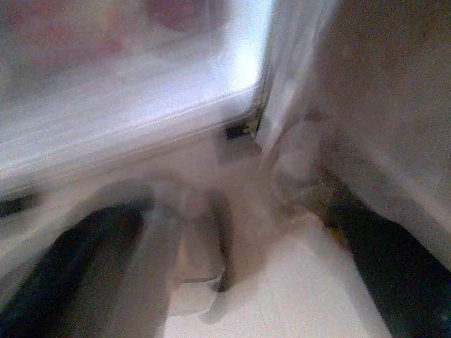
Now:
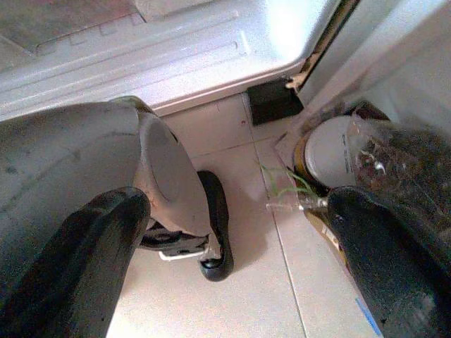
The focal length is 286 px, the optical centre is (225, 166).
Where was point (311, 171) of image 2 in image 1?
moved
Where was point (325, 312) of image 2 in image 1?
[291, 292]
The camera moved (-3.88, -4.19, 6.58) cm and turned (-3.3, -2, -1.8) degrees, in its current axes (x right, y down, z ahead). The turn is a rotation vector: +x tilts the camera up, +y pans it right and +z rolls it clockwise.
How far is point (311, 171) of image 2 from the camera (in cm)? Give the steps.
In image 1: it moved, so can't triangulate
Estimated depth ≈ 34.5 cm
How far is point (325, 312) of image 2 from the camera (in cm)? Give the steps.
In image 1: (291, 292)
Lens distortion: small
Corrected for the turn = (291, 292) rotated by (3.3, 2, 1.8) degrees = (296, 276)
Shift in y = 276 − 312 = -36 px
Pixels from centre = 276 − 166 = 110 px
Depth = (focal length × move down − pixels from centre × move ahead) / shift = (286 × (-4.19) − 110 × 6.58) / (-36) = (-1198.34 − 723.8) / (-36) = -1922.14 / (-36) = 53.4 cm
